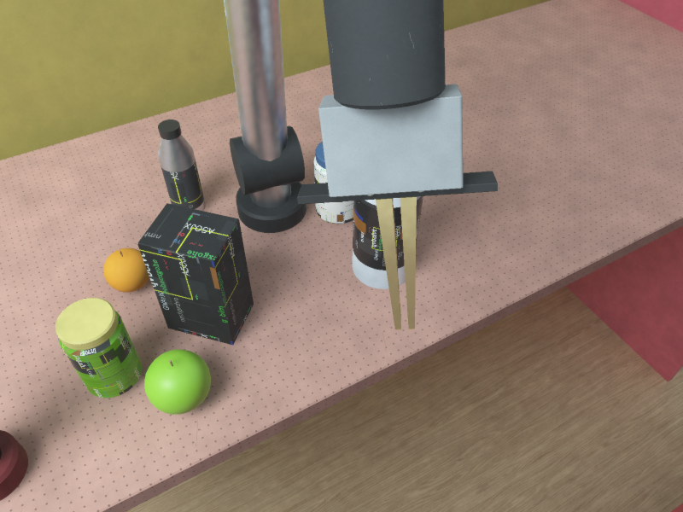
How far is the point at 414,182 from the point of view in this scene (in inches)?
15.19

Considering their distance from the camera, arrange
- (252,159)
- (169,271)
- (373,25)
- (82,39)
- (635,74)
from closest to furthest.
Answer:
(373,25), (169,271), (252,159), (82,39), (635,74)

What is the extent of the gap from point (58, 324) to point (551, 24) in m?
1.226

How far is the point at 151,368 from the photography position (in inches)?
26.35

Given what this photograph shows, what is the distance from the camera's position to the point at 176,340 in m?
0.767

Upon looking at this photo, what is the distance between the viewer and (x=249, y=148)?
81.1 centimetres

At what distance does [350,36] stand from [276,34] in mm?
389

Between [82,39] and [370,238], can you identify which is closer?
[370,238]

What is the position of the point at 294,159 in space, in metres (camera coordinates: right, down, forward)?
(-0.065, -0.136, 0.831)

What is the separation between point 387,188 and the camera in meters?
0.389

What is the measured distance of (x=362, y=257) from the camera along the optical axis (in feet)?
2.617

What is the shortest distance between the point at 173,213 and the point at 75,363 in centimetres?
19.9

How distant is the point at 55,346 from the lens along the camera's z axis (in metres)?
0.760

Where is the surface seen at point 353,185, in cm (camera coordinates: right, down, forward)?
(0.8, -4.6, 39.0)

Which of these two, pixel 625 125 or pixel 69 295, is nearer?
pixel 69 295

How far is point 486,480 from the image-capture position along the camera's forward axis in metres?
1.560

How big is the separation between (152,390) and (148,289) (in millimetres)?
205
